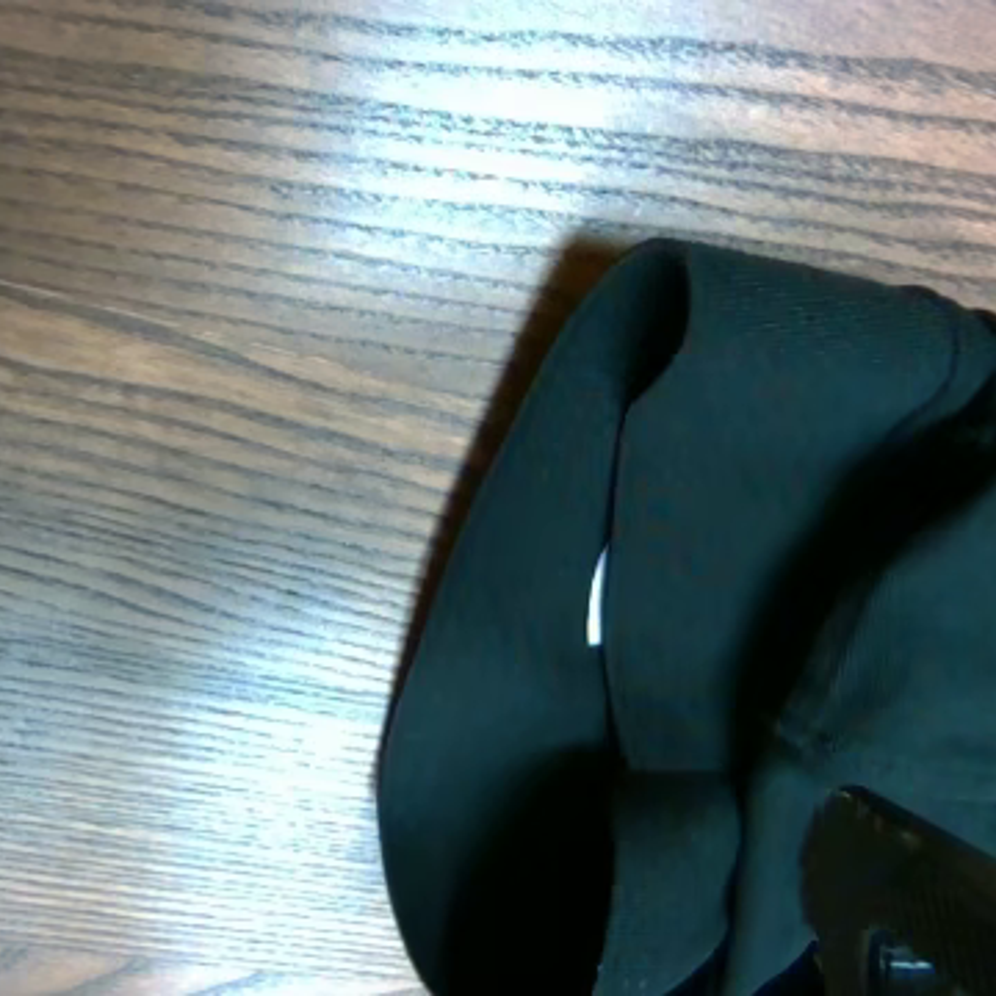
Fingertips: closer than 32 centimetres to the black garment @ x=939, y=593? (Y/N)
Y
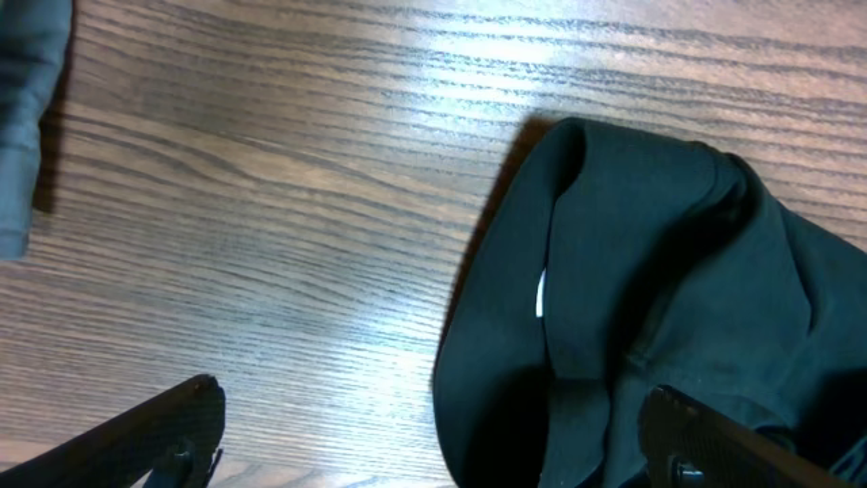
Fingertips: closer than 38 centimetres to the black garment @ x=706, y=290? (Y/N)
Y
